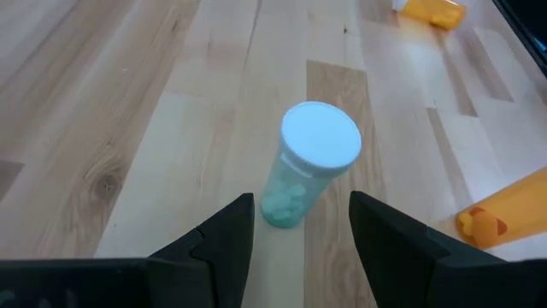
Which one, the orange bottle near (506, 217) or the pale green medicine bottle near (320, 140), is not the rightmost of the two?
the pale green medicine bottle
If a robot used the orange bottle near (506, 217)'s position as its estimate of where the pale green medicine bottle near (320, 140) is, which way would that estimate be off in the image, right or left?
right
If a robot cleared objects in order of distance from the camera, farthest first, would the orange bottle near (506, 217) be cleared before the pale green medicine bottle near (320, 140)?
yes
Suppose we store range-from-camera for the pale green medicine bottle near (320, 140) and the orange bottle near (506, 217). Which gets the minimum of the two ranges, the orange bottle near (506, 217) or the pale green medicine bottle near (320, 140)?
the pale green medicine bottle
